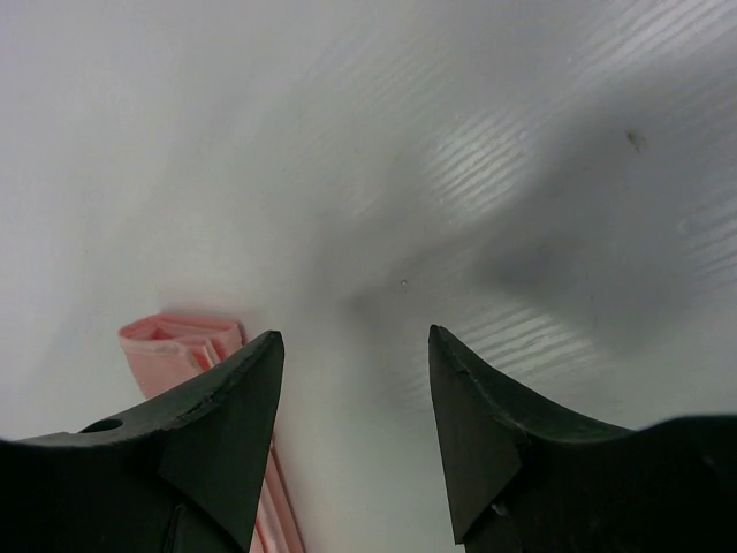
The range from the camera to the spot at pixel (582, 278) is 0.148 meters.
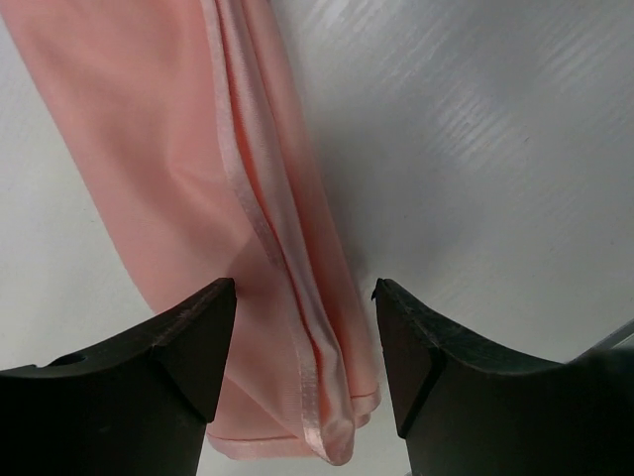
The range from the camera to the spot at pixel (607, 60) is 0.133 meters.
